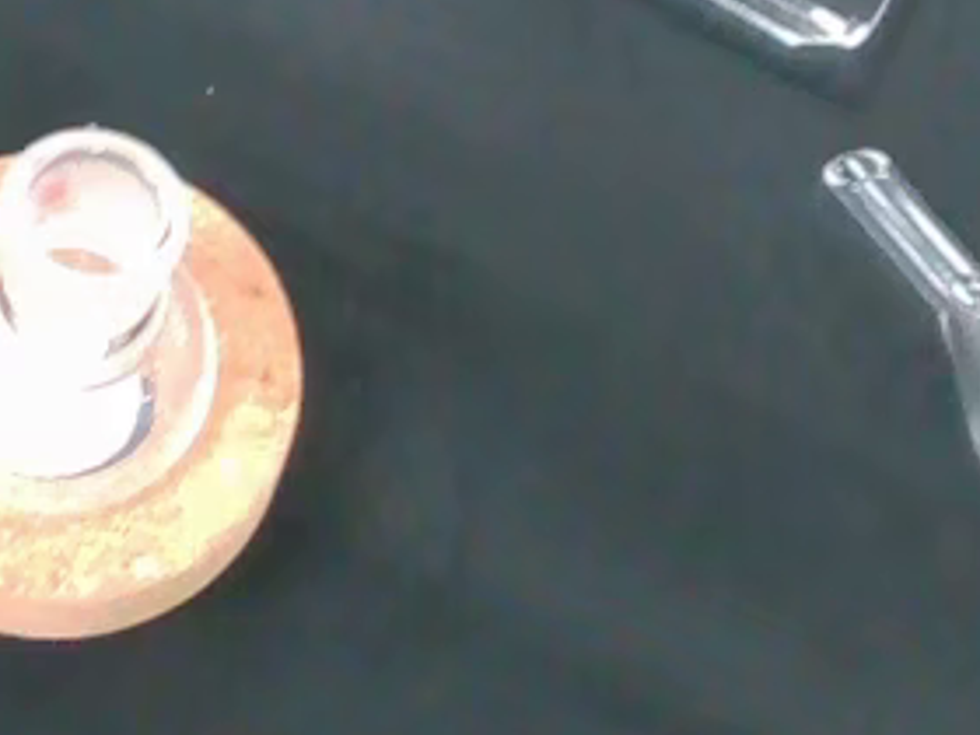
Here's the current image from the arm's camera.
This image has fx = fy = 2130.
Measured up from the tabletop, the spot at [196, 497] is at 0.029 m.
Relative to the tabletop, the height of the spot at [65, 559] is 0.029 m.
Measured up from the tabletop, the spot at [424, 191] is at 0.000 m.
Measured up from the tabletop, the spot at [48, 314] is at 0.071 m.
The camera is 0.370 m above the tabletop.
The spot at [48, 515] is 0.030 m above the tabletop.
